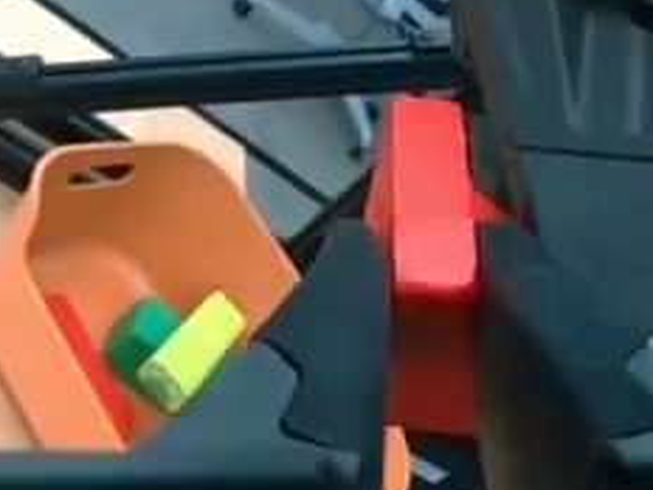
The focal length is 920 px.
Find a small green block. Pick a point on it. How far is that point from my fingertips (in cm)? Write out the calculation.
Where the fingertips would meet: at (407, 281), depth ≈ 11.0 cm
Small green block: at (150, 322), depth ≈ 43.7 cm
Forward = object depth - fingertip depth = 43.7 - 11.0 = 32.7 cm
Right of the fingertips ≈ -9.3 cm
Down from the fingertips ≈ 7.7 cm
Total distance = sqrt(forward^2 + right^2 + down^2) = sqrt(32.7^2 + (-9.3)^2 + 7.7^2) = 34.9 cm
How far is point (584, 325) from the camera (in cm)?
7.8
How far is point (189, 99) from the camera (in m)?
0.466
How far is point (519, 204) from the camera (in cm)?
13.0
